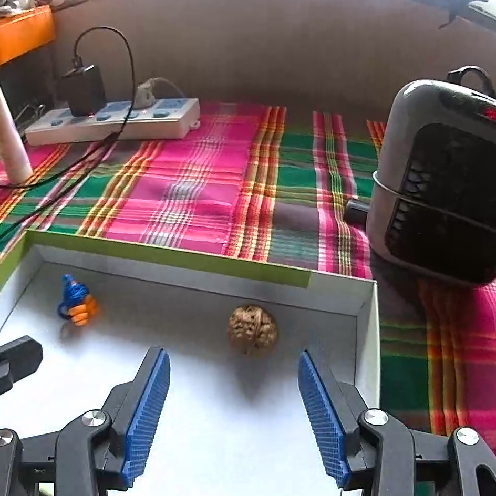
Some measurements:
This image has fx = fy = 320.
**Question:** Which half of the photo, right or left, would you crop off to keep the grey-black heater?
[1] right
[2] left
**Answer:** 2

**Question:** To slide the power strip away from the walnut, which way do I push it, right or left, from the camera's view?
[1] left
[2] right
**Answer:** 1

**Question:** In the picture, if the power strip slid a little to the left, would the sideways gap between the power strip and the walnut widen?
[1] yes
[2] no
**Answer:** 1

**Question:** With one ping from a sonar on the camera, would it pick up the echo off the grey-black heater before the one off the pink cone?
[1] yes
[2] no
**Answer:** 1

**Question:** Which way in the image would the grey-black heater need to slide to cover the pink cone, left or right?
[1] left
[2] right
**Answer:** 1

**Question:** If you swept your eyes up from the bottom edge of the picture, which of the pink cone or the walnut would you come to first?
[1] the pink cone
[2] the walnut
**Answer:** 2

